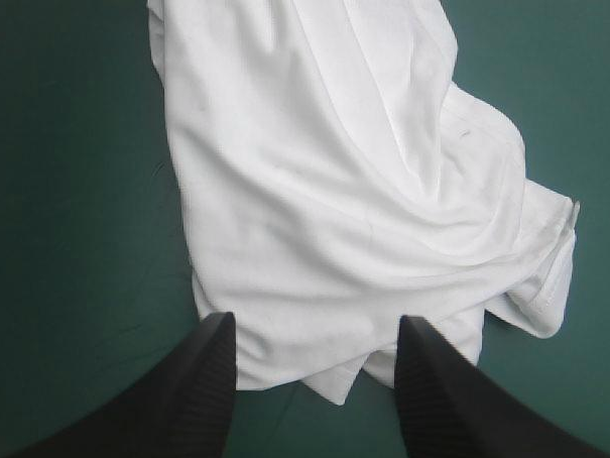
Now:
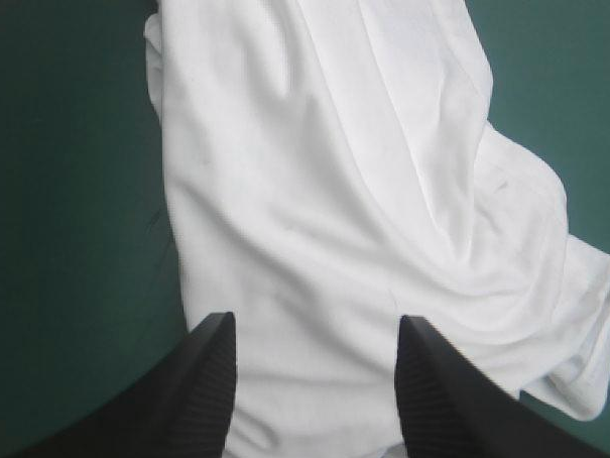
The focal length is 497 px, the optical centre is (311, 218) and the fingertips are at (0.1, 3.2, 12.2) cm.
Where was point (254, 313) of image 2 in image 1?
[248, 239]
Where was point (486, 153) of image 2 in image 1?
[451, 106]
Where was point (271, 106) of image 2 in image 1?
[259, 62]
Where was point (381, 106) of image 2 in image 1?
[357, 63]
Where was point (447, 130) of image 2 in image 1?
[416, 87]
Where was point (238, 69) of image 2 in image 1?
[230, 31]
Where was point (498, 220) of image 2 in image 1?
[462, 162]
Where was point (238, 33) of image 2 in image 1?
[230, 0]
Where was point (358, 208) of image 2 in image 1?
[337, 147]
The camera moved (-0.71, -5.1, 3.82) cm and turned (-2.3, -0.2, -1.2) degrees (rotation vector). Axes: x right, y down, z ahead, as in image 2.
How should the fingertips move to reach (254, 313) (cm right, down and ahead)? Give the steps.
Same point in image 1: (248, 239)
Lens distortion: small
Without the rotation = (248, 239) rotated by (2.3, 0.2, 1.2) degrees = (250, 218)
Shift in y = 218 - 313 = -95 px
Pixels from centre = 218 - 218 = 0 px
Depth = (focal length × move down - pixels from centre × move ahead) / shift = (497 × (-5.1) - 0 × 3.82) / (-95) = (-2534.7 - 0) / (-95) = -2534.7 / (-95) = 26.7 cm
Right of the camera = (x - centre x) × depth / focal length = (254 - 311) × 26.7 / 497 = -3.1 cm
Down from the camera = (y - centre y) × depth / focal length = (313 - 218) × 26.7 / 497 = 5.1 cm
From the fingertips = (right, down, depth) - fingertips = (-3.1, 5.1, 26.7) - (0.1, 3.2, 12.2) = (-3.2, 1.9, 14.5) cm
Between the fingers? no
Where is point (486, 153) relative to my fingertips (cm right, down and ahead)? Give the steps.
Same point in image 1: (451, 106)
Lens distortion: small
Without the rotation = (451, 106) rotated by (2.3, 0.2, 1.2) degrees = (457, 88)
Shift in y = 88 - 153 = -65 px
Pixels from centre = 88 - 218 = -130 px
Depth = (focal length × move down - pixels from centre × move ahead) / shift = (497 × (-5.1) - (-130) × 3.82) / (-65) = (-2534.7 - (-496.6)) / (-65) = -2038.1 / (-65) = 31.4 cm
Right of the camera = (x - centre x) × depth / focal length = (486 - 311) × 31.4 / 497 = 11.1 cm
Down from the camera = (y - centre y) × depth / focal length = (153 - 218) × 31.4 / 497 = -4.1 cm
From the fingertips = (right, down, depth) - fingertips = (11.1, -4.1, 31.4) - (0.1, 3.2, 12.2) = (11.0, -7.3, 19.2) cm
Between the fingers? no
